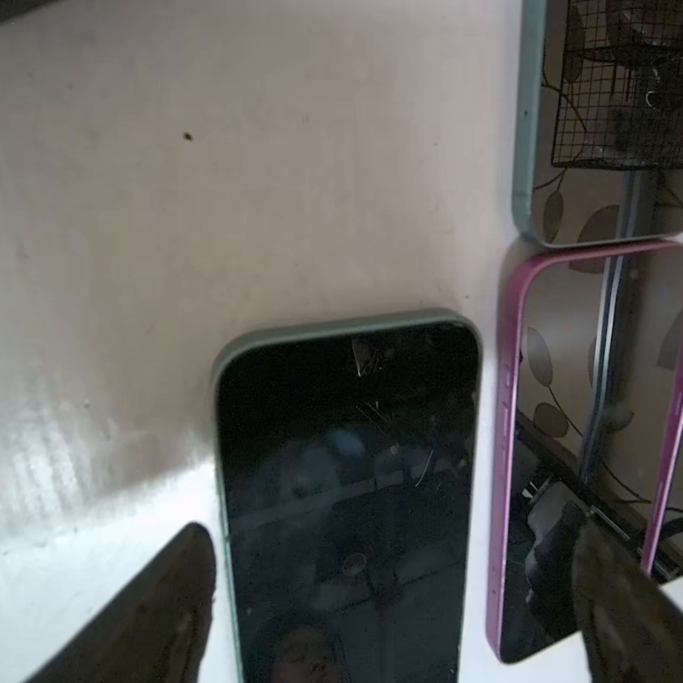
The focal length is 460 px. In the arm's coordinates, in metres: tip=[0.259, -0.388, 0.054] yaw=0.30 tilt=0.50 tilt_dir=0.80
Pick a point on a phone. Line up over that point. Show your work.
Phone: pixel (344, 404)
Spot straight below the gripper: (339, 469)
Error right in the picture ≈ 0.001 m
Error up in the picture ≈ 0.018 m
Picture right, in the arm's axes = (cos(yaw), sin(yaw)) = (cos(0.30), sin(0.30)) = (0.955, 0.296)
Picture up, in the arm's axes = (-sin(yaw), cos(yaw)) = (-0.296, 0.955)
Move = error right × picture right + error up × picture up = 0.001 × (0.955, 0.296) + 0.018 × (-0.296, 0.955) = (-0.004, 0.017) m
New position = tip + move = (0.259, -0.388) + (-0.004, 0.017) = (0.255, -0.371) m
Distance to move = √((-0.004)² + 0.017²) = 0.017 m
Lined up to begin with (within 0.02 m)? 0.017 < 0.02, so yes
